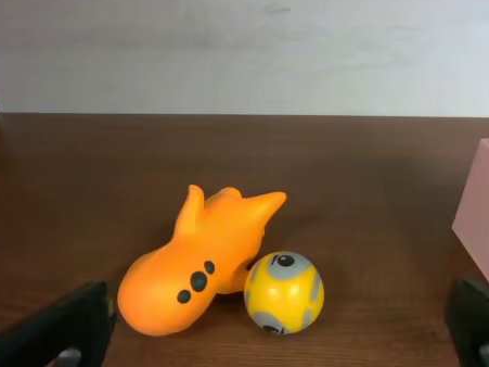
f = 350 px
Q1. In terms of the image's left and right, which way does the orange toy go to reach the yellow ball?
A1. right

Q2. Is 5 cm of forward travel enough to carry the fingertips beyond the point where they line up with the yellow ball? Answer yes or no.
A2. No.

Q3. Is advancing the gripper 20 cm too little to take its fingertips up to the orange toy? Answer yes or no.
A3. No.

